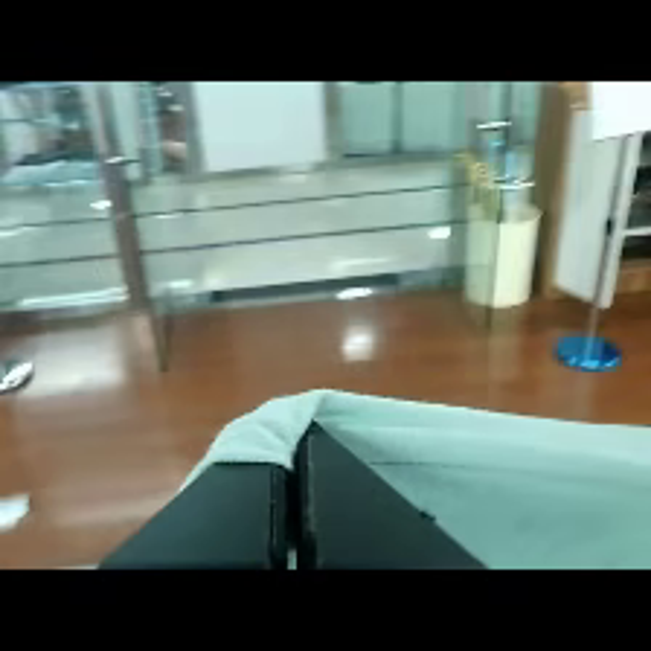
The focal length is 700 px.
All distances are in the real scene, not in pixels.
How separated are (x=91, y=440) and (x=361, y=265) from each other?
0.704 meters

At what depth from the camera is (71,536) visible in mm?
995

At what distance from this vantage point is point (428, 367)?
1.298 m

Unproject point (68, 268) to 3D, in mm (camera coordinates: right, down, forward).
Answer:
(-508, -147, 1509)

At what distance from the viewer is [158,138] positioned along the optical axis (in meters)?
1.377

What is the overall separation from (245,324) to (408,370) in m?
0.383

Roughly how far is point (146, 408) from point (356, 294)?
553mm

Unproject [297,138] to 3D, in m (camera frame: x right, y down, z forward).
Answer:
(-0.011, -0.403, 1.415)

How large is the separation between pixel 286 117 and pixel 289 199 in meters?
0.168

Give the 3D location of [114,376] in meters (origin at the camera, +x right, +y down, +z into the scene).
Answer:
(-0.363, 0.076, 1.345)

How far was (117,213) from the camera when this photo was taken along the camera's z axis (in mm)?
1440

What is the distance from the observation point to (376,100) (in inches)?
54.88

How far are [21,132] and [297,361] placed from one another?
691 mm

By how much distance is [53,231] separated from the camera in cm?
146.3

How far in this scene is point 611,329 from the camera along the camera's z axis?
1.362 meters

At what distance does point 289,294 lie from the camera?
1577 millimetres

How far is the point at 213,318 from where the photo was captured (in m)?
1.521

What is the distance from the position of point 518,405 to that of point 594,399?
0.420 ft
